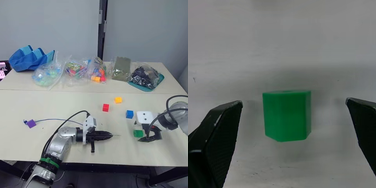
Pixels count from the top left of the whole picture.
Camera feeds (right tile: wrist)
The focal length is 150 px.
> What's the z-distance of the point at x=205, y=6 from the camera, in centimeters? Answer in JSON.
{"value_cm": 10.3}
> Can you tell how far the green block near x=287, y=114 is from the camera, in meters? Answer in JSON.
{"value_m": 0.089}
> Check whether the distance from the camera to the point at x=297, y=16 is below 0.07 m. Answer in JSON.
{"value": false}
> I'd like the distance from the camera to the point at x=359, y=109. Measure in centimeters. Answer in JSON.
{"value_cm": 8.7}
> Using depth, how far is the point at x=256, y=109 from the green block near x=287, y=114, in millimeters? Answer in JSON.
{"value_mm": 30}
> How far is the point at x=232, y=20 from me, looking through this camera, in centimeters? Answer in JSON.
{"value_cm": 10.6}
